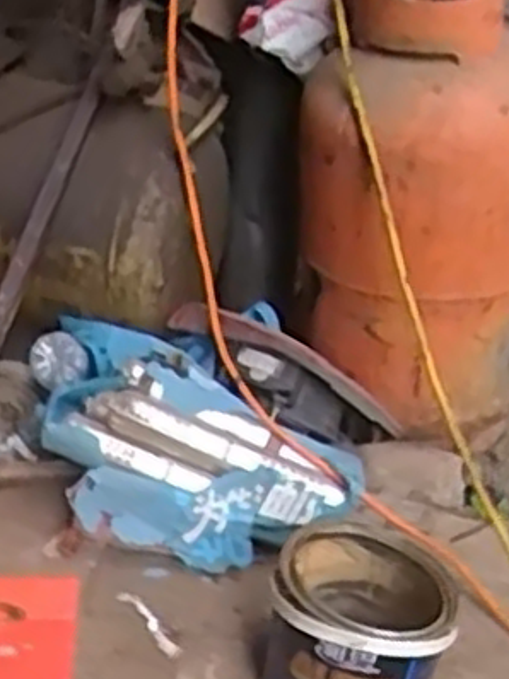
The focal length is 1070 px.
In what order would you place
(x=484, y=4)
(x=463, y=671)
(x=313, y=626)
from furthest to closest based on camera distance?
(x=484, y=4), (x=463, y=671), (x=313, y=626)

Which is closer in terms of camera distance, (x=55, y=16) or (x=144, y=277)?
(x=144, y=277)

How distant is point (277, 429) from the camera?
1177 mm

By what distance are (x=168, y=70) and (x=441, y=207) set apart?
1.184 feet

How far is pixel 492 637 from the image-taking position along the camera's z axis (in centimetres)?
105.1

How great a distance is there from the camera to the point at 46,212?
1.197 meters

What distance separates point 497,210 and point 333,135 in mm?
195

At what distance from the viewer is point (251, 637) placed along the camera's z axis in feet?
3.442

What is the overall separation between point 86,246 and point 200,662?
50.3cm

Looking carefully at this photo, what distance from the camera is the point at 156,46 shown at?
50.07 inches

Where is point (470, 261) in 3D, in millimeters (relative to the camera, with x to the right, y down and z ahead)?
(237, -84, 1187)

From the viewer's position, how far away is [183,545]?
1.107 metres

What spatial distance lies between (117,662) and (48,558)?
168 mm

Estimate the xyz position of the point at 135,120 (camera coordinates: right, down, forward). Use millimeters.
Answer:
(-138, -252, 1263)

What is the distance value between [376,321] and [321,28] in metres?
0.352

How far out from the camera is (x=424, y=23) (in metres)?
1.112

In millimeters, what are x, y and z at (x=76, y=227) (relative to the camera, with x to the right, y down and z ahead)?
(-207, -128, 1255)

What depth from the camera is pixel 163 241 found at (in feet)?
4.020

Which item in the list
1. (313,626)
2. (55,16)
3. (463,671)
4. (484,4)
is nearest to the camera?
(313,626)

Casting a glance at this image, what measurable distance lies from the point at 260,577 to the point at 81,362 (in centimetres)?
32.7

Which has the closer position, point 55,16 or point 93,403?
point 93,403

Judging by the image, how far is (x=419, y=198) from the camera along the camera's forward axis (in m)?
1.153
